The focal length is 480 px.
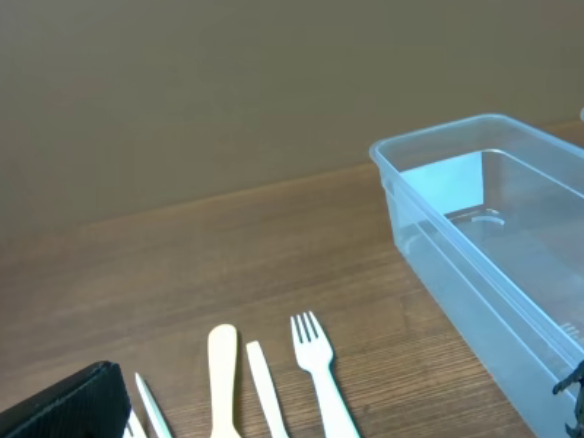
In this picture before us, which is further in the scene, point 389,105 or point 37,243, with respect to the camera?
point 37,243

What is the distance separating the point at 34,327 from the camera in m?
0.47

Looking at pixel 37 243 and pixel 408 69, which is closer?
pixel 408 69

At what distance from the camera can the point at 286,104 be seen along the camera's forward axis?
1.917 ft

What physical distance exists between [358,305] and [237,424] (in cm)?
13.0

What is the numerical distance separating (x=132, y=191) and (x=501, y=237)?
451 mm

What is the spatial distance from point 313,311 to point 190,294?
0.420ft

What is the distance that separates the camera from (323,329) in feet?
1.22

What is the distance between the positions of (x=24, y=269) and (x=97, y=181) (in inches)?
5.05

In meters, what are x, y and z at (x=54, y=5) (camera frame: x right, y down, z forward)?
(-0.242, -0.221, 0.519)

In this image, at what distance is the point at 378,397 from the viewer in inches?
11.89

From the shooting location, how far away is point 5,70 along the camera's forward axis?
0.55m

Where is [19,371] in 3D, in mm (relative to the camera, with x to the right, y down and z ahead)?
(-220, 124, 416)

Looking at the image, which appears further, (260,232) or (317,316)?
(260,232)

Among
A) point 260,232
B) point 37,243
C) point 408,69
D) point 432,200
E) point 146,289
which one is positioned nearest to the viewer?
point 432,200

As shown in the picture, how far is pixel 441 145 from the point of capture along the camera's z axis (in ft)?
1.37

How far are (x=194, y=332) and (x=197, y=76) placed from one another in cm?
30.2

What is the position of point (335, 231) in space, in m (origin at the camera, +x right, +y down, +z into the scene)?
(0.046, 0.013, 0.495)

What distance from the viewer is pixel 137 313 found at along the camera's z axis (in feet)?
1.48

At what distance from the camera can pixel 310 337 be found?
1.194ft

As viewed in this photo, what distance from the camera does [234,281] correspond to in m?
0.46

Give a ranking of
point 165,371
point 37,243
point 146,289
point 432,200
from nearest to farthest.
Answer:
1. point 165,371
2. point 432,200
3. point 146,289
4. point 37,243

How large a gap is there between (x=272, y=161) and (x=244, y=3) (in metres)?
0.19
